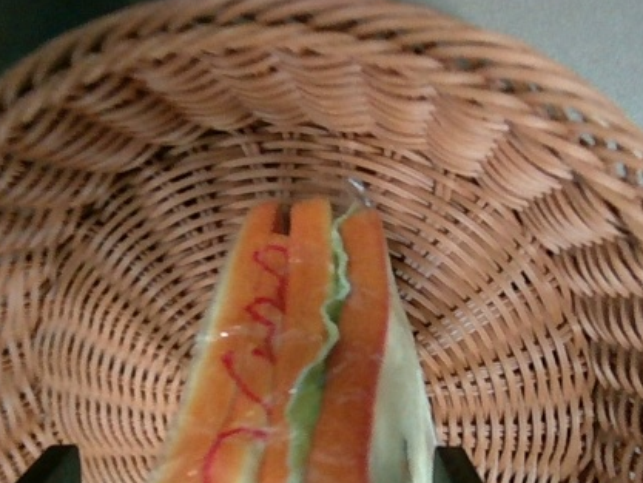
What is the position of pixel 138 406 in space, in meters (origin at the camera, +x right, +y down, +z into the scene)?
(-0.073, 0.066, 0.235)

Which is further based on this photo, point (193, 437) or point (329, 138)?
point (329, 138)

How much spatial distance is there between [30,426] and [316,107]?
0.595 ft

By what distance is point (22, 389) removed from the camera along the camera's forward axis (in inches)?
9.51

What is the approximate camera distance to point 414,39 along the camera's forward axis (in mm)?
147

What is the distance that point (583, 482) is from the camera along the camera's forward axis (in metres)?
0.223

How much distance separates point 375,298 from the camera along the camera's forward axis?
0.499ft

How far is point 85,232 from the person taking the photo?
22.3 centimetres

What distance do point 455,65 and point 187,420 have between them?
0.346ft

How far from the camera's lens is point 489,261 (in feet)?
0.661

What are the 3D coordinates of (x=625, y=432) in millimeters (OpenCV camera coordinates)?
(102, 65, 201)

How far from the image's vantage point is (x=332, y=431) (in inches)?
4.83

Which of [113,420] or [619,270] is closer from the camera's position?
[619,270]

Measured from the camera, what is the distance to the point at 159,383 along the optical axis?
0.754 feet

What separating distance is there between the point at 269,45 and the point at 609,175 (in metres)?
0.090

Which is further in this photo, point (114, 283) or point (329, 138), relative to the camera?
point (114, 283)

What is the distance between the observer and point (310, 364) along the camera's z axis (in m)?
0.137

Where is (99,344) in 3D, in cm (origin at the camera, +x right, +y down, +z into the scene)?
(-8.7, 4.1, 23.1)

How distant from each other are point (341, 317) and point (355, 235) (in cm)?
3.2

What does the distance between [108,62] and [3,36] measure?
3.55 inches

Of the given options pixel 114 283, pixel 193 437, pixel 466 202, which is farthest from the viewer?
pixel 114 283

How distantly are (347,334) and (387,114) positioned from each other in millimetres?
69

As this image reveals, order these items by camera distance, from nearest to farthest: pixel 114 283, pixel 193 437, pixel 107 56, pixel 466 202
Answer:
pixel 193 437 < pixel 107 56 < pixel 466 202 < pixel 114 283
